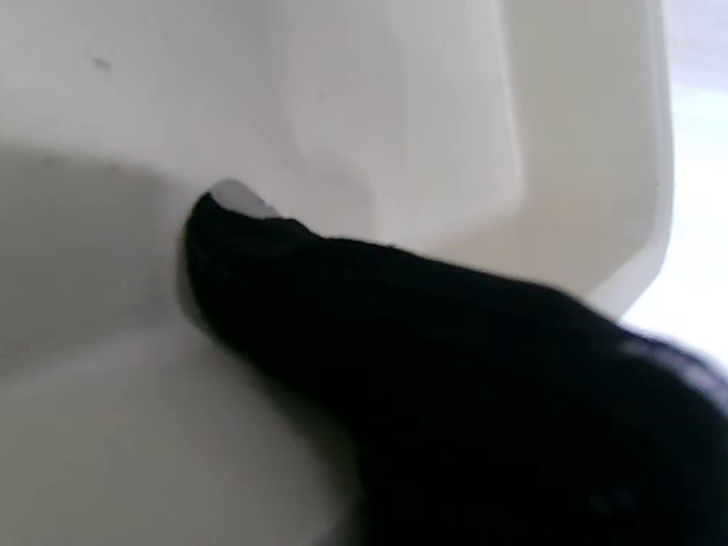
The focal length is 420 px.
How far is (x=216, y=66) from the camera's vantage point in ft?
0.363

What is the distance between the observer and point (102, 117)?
94 mm

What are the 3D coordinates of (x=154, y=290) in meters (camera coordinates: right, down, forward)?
(-0.057, 0.005, 0.107)

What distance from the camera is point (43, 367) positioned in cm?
9.1

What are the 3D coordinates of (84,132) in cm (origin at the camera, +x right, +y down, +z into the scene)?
(-6.7, -3.4, 9.2)

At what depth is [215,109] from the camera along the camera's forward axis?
0.368ft

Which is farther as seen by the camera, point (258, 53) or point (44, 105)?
point (258, 53)

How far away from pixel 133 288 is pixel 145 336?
0.014 metres

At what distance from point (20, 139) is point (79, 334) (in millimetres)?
47

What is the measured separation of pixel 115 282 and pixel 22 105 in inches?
1.78

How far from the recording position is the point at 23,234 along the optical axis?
0.086 m

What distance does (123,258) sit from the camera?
10.1 centimetres

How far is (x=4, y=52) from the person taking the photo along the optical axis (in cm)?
8.0

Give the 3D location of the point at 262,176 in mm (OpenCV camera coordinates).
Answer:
(-31, -30, 124)

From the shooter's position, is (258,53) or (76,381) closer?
(76,381)

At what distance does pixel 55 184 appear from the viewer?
8.9cm

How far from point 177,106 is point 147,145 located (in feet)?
0.044

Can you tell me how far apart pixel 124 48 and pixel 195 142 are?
2.7 centimetres

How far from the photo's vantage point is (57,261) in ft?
0.299

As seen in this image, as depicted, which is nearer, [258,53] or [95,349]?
[95,349]
